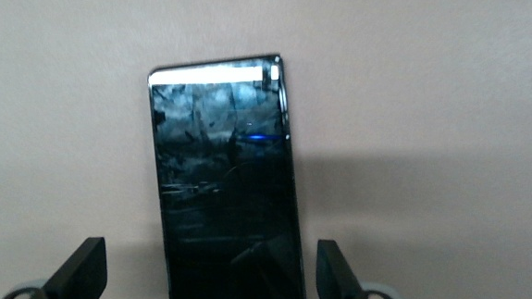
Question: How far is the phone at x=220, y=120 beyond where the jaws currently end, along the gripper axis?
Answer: About 0.036 metres.

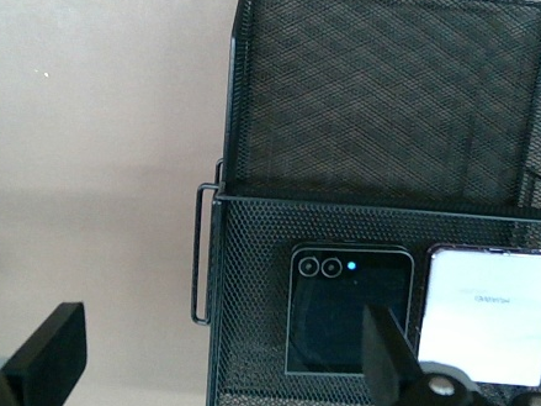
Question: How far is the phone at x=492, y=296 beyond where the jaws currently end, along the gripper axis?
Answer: About 0.106 metres.

